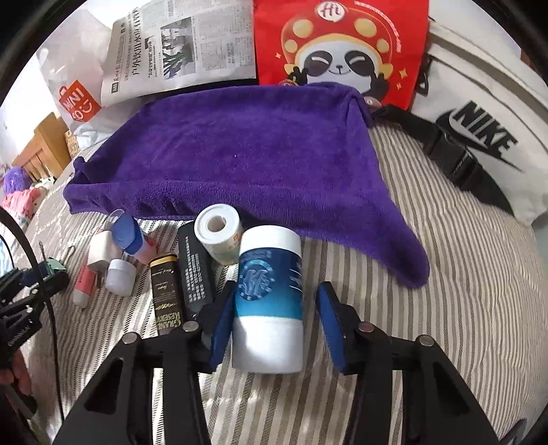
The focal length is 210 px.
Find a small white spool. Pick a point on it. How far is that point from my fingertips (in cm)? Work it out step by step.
Where the fingertips would meet: at (280, 290), depth: about 12.9 cm
Small white spool: at (218, 226), depth: about 12.8 cm
Forward = object depth - fingertip depth = 12.8 - 12.9 = -0.1 cm
Right of the fingertips: about -3.9 cm
Down from the fingertips: about -4.0 cm
Total distance = sqrt(forward^2 + right^2 + down^2) = sqrt((-0.1)^2 + (-3.9)^2 + (-4.0)^2) = 5.6 cm
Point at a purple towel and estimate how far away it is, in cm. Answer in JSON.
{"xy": [290, 156], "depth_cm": 19.2}
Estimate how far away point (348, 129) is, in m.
0.203
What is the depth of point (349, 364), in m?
0.061
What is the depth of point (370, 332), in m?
0.070
